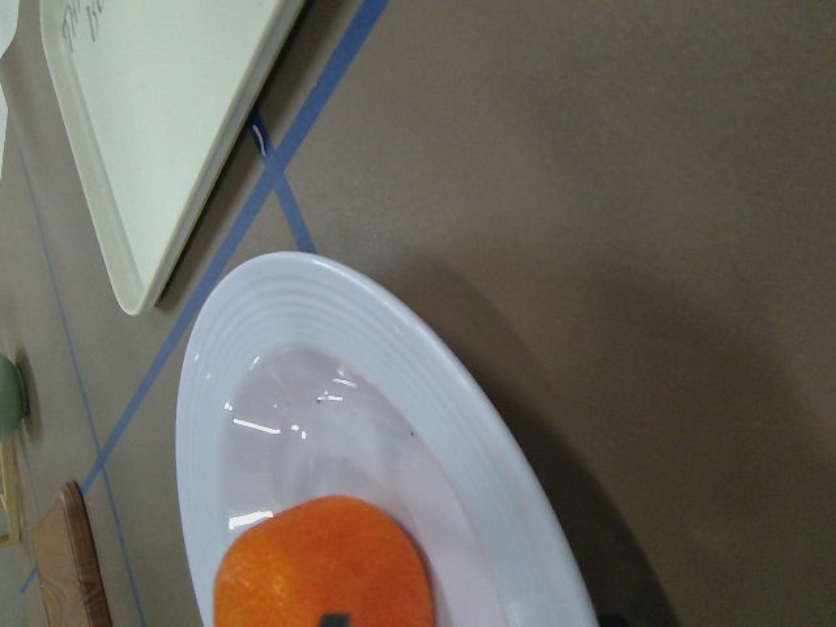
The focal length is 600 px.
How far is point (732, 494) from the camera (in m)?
0.126
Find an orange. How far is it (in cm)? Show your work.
Pixel: (327, 562)
Edge pixels: (222, 561), (421, 561)
Size in pixels = 421 - 222 = 199 px
Physical size: about 5.9 cm
Distance = focal length * physical size / size in pixels = 600 * 5.9 / 199 = 17.8 cm
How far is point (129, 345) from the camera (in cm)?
41.9
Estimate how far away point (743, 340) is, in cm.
12.1
